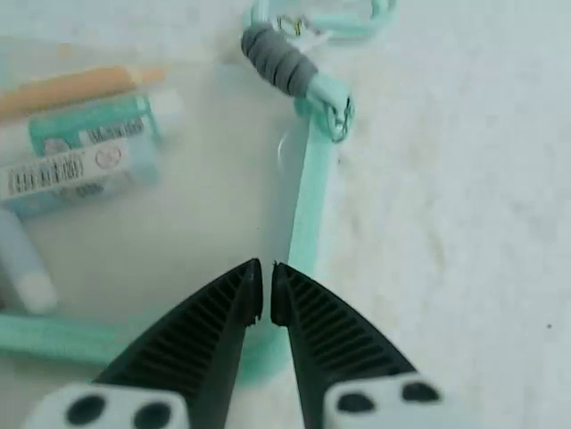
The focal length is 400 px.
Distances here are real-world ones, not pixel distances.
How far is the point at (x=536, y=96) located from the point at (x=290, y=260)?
~146 mm
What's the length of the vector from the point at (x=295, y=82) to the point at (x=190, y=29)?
~80 mm
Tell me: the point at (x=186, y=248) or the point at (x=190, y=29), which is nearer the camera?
the point at (x=186, y=248)
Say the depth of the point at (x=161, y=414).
~70 mm
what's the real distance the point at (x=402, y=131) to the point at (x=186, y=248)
~111 mm
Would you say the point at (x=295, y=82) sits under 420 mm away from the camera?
yes
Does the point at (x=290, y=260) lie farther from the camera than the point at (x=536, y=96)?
no
